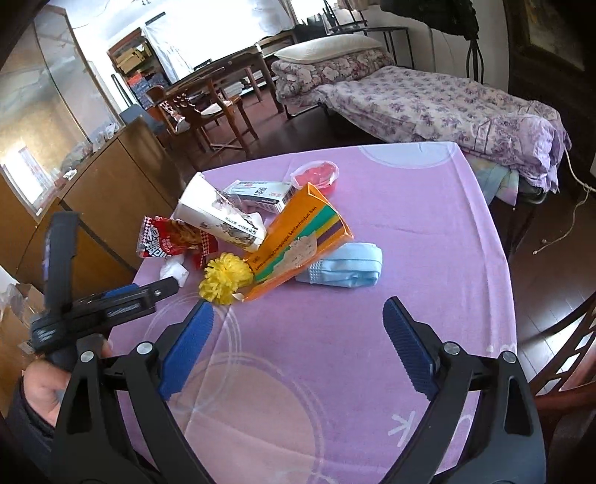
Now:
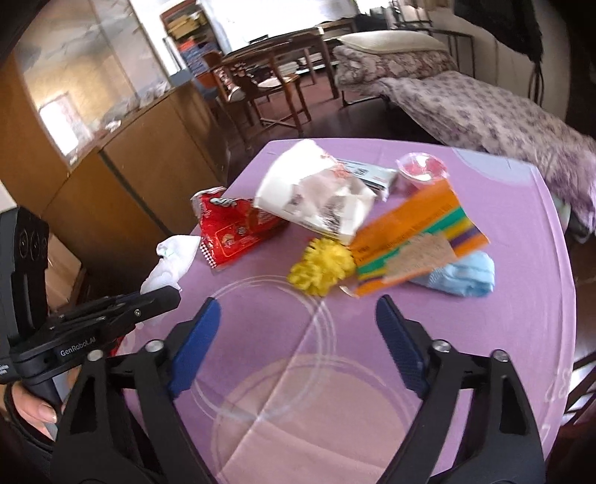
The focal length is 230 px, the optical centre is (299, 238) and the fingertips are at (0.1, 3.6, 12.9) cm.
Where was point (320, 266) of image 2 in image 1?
[217, 282]
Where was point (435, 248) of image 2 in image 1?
[306, 248]
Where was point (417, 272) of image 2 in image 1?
[286, 272]
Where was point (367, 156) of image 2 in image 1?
[277, 172]
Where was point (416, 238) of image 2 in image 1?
[295, 242]
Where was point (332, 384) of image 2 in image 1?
[242, 376]
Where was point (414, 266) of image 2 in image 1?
[288, 268]
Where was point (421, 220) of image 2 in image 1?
[295, 226]
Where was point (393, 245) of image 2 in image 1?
[277, 252]
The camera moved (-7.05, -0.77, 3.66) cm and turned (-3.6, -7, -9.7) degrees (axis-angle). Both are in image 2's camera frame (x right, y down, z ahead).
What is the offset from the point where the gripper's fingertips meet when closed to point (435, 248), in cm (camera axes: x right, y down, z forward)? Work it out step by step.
Same point in image 1: (306, 248)
Lens distortion: too large to triangulate
Depth ≈ 14.4 cm
Right of the camera ≈ 9.8 cm
Down from the camera ≈ 0.7 cm
From the fingertips = (right, down, depth) − fingertips = (9.8, 0.7, 14.4) − (0.1, 3.6, 12.9) = (9.7, -2.9, 1.5) cm
Would closing now pinch that exact spot? no
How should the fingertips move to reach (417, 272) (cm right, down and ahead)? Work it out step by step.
Same point in image 1: (286, 272)
Lens distortion: too large to triangulate
Depth ≈ 13.6 cm
Right of the camera ≈ 7.8 cm
Down from the camera ≈ 2.2 cm
From the fingertips = (right, down, depth) − fingertips = (7.8, 2.2, 13.6) − (0.1, 3.6, 12.9) = (7.7, -1.4, 0.7) cm
Would closing now pinch that exact spot? no
